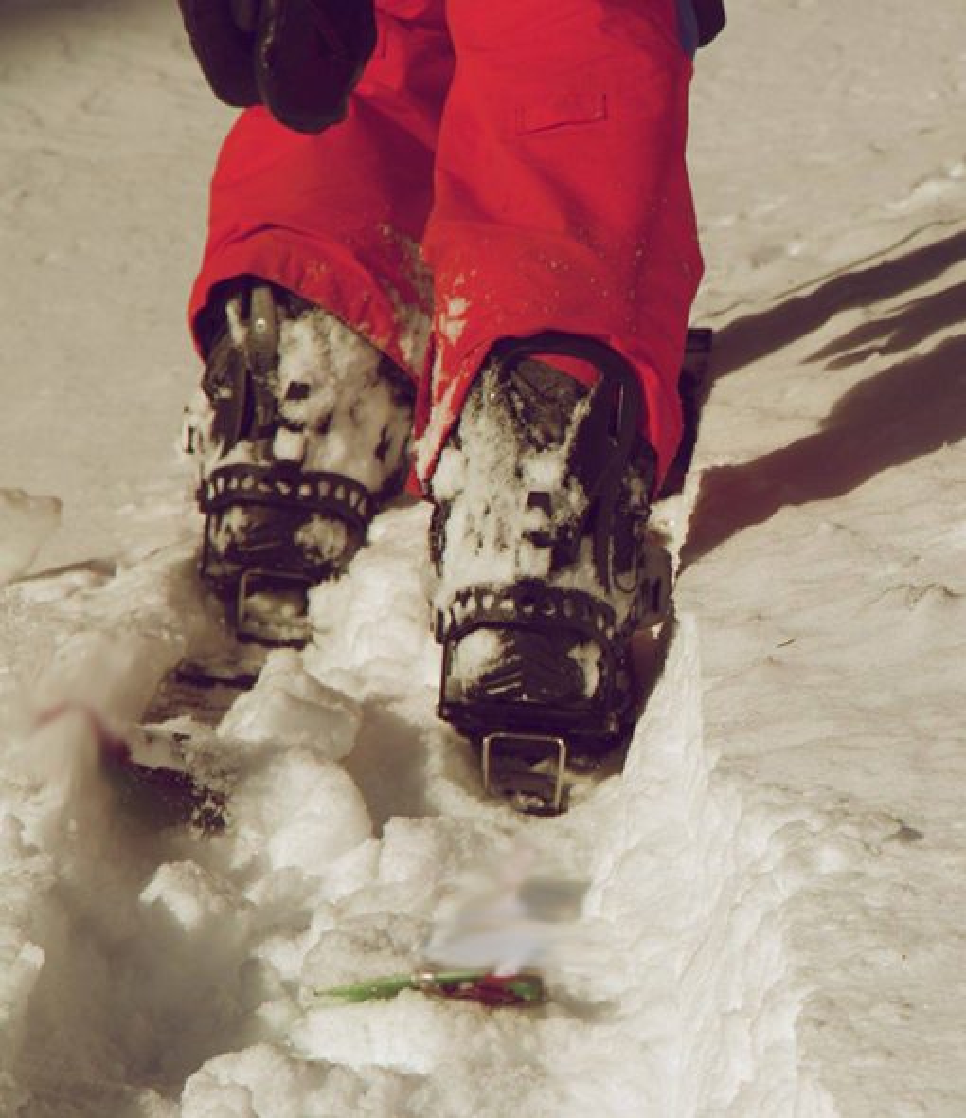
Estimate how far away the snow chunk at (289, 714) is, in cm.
316.9
